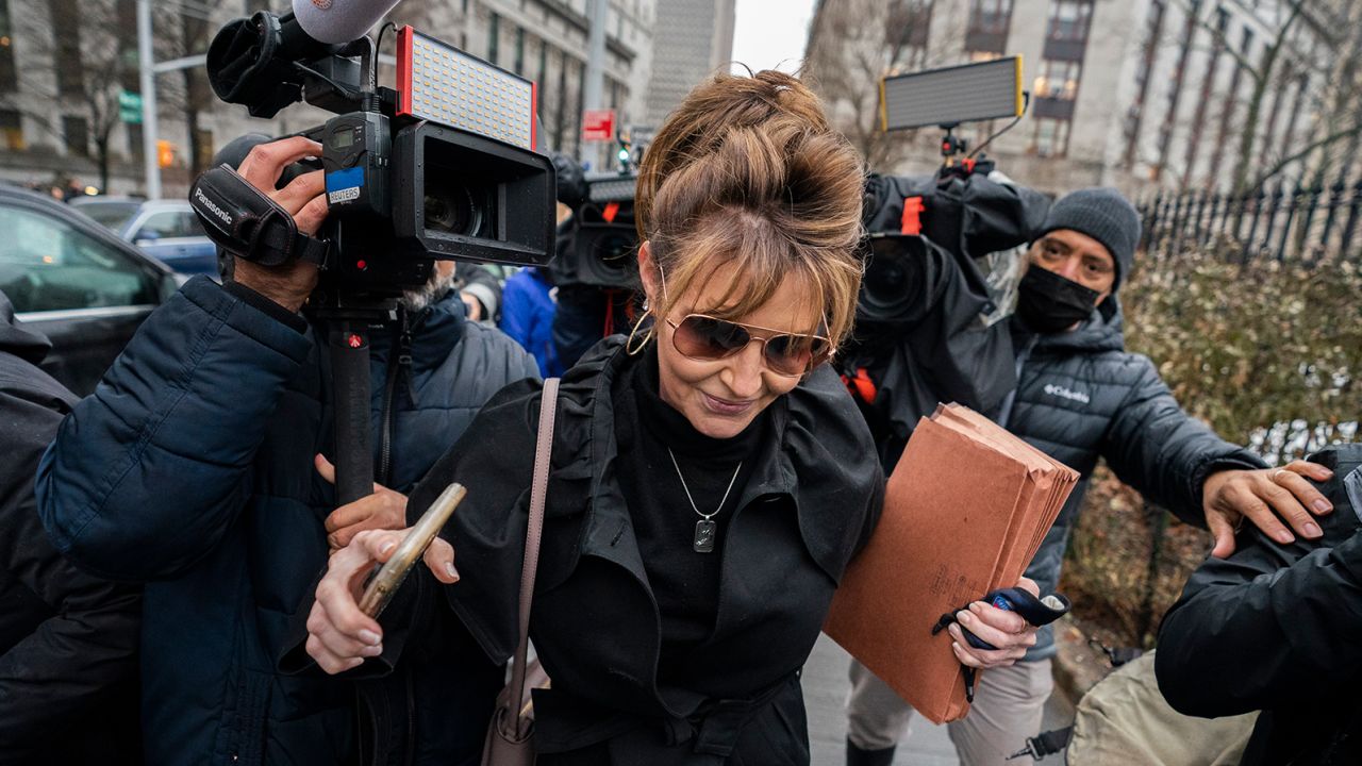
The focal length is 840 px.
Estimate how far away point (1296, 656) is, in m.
0.762
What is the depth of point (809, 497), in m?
0.943
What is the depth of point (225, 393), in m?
0.809
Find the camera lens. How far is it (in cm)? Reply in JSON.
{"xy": [885, 284], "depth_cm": 134.3}
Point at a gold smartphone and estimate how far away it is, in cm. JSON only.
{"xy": [409, 551], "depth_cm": 63.3}
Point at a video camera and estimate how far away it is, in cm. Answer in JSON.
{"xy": [944, 197], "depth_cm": 136.4}
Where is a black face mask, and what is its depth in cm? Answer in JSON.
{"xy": [1053, 300], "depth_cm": 136.3}
